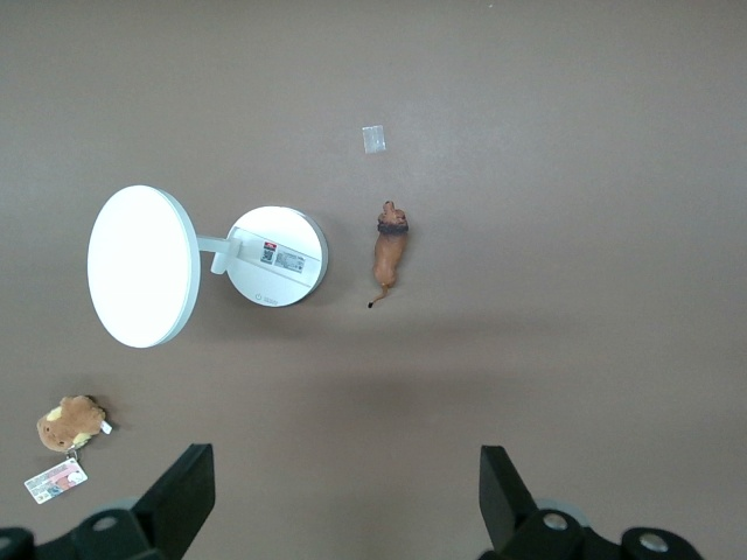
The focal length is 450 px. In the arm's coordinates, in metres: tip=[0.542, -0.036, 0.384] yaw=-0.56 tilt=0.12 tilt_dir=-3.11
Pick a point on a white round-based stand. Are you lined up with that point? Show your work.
White round-based stand: pixel (146, 245)
Going straight down, the gripper lands at: (400, 286)
Gap right in the image ≈ -0.166 m
Gap up in the image ≈ 0.069 m
Image right, in the arm's axes = (cos(yaw), sin(yaw)) = (cos(-0.56), sin(-0.56)) = (0.847, -0.531)
Image up, in the arm's axes = (-sin(yaw), cos(yaw)) = (0.531, 0.847)
Move = gap right * image right + gap up * image up = -0.166 * (0.847, -0.531) + 0.069 * (0.531, 0.847) = (-0.104, 0.147) m
New position = tip + move = (0.542, -0.036) + (-0.104, 0.147) = (0.438, 0.111) m
Length of the move = sqrt((-0.104)^2 + 0.147^2) = 0.180 m
Lined up (within 0.02 m)? 0.180 >= 0.02, so no
